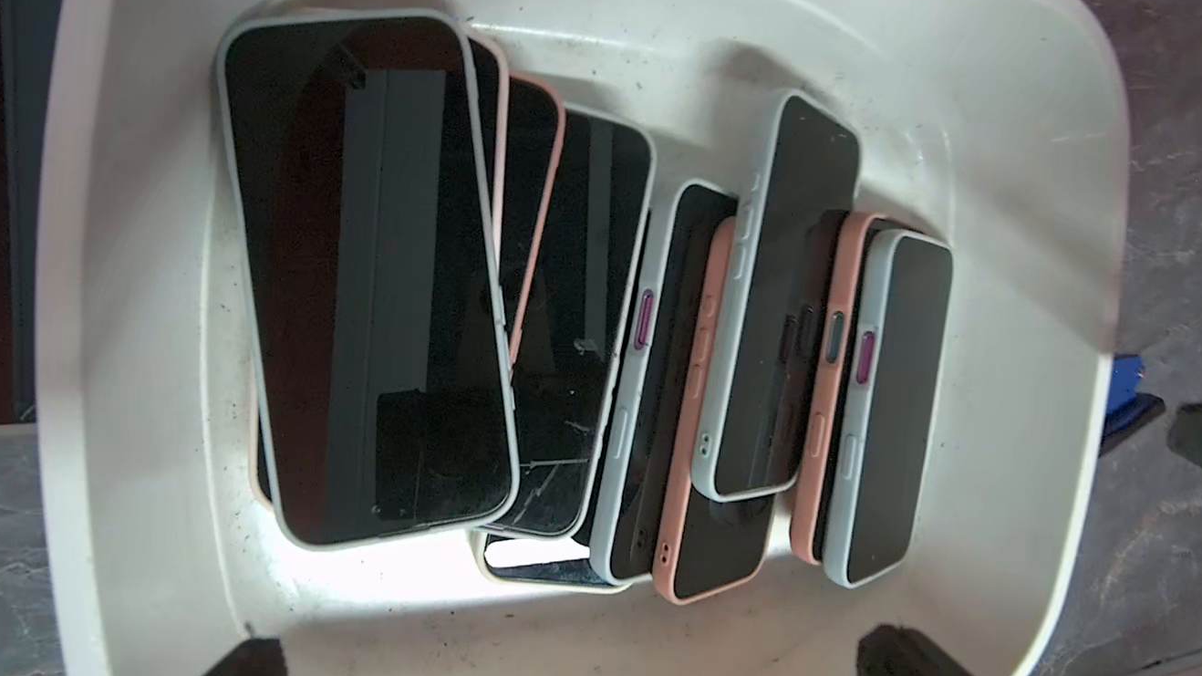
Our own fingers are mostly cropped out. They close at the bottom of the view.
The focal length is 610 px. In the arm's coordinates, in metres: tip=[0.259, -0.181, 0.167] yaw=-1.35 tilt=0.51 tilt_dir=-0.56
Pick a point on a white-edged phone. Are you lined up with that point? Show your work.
White-edged phone: at (347, 94)
Going straight down, the gripper lands at: (459, 447)
Offset right in the image: about -0.028 m
Offset up in the image: about 0.103 m
Image right, in the arm's axes = (cos(yaw), sin(yaw)) = (cos(-1.35), sin(-1.35)) = (0.219, -0.976)
Image up, in the arm's axes = (-sin(yaw), cos(yaw)) = (0.976, 0.219)
Move = offset right * image right + offset up * image up = -0.028 * (0.219, -0.976) + 0.103 * (0.976, 0.219) = (0.094, 0.050) m
Target = tip + move = (0.259, -0.181) + (0.094, 0.050) = (0.353, -0.131) m
Length of the move = sqrt(0.094^2 + 0.050^2) = 0.106 m
Lined up (within 0.02 m)? 0.106 >= 0.02, so no
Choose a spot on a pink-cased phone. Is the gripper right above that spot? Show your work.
Pink-cased phone: at (857, 226)
Going straight down, the gripper lands at: (459, 447)
Offset right in the image: about 0.174 m
Offset up in the image: about 0.066 m
Image right, in the arm's axes = (cos(yaw), sin(yaw)) = (cos(-1.35), sin(-1.35)) = (0.219, -0.976)
Image up, in the arm's axes = (-sin(yaw), cos(yaw)) = (0.976, 0.219)
Move = offset right * image right + offset up * image up = 0.174 * (0.219, -0.976) + 0.066 * (0.976, 0.219) = (0.103, -0.155) m
Target = tip + move = (0.259, -0.181) + (0.103, -0.155) = (0.362, -0.336) m
Length of the move = sqrt(0.103^2 + (-0.155)^2) = 0.186 m
Lined up (within 0.02 m)? 0.186 >= 0.02, so no
